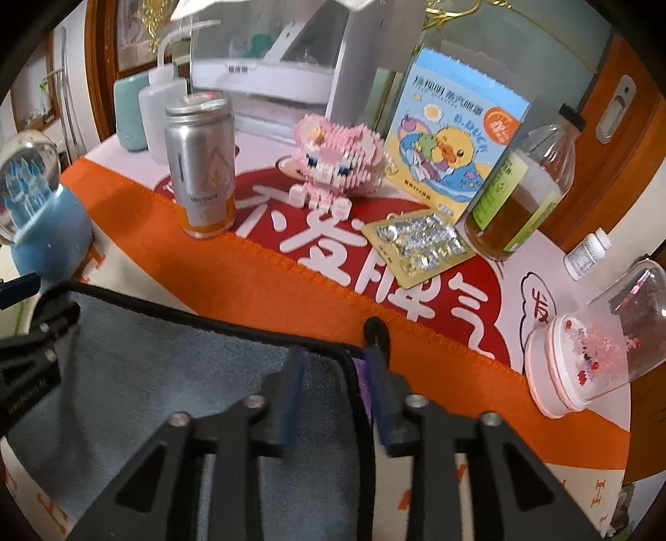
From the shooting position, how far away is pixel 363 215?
0.247 meters

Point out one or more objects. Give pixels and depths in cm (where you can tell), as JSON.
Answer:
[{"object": "clear jar", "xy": [591, 341]}, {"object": "blister pack", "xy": [421, 245], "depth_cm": 23.0}, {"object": "duck-printed box", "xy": [458, 154], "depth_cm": 21.4}]

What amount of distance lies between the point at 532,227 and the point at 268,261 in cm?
26.1

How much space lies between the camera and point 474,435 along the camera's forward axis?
0.198 feet

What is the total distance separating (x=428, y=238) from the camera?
0.773 feet

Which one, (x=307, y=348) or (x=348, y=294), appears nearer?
(x=307, y=348)

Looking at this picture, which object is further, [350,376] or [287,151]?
[287,151]

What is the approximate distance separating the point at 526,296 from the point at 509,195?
0.127m

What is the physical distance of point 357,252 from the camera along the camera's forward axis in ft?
0.725

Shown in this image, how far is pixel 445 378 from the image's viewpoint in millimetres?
173

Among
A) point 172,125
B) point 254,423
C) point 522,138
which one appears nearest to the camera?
point 254,423

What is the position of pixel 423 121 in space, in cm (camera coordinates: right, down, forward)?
(9.4, -17.3, 21.5)

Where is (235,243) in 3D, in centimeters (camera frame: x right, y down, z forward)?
(-8.3, -3.6, 20.1)

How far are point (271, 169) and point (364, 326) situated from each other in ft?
0.673

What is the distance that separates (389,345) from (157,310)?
0.167 m

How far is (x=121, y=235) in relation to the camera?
178 millimetres

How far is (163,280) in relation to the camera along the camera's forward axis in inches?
6.60

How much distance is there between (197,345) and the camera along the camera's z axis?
0.463 feet
